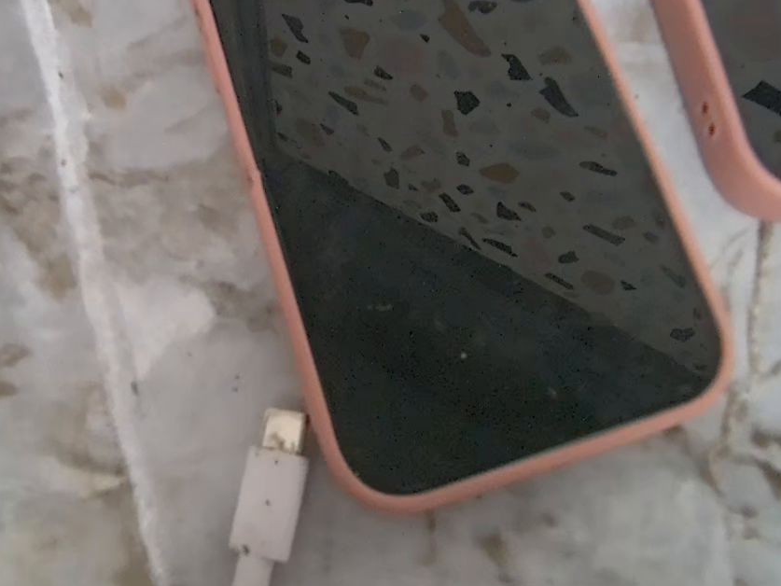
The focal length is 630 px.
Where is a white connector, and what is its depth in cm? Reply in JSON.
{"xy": [270, 498], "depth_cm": 10.8}
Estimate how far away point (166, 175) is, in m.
0.124
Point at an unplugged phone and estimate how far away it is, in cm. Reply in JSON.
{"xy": [500, 304], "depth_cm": 10.9}
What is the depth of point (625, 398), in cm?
10.6
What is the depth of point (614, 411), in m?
0.105
